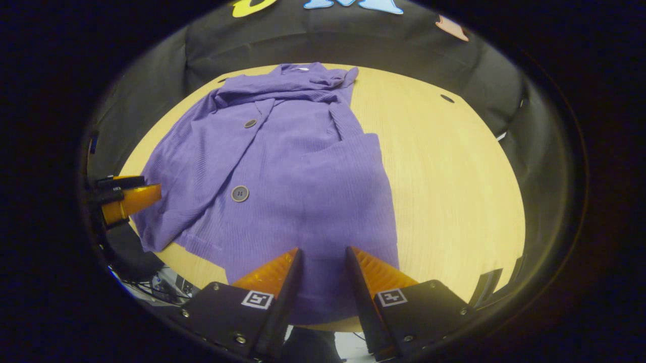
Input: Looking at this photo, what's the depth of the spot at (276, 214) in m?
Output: 0.153
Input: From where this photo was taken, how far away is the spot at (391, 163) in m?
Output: 0.193
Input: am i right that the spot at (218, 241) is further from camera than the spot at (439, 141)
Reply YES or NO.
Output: NO.
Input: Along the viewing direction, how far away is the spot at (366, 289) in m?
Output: 0.078
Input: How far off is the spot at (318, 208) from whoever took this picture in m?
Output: 0.153
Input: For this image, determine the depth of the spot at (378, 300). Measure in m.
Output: 0.061
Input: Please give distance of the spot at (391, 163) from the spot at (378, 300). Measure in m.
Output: 0.176
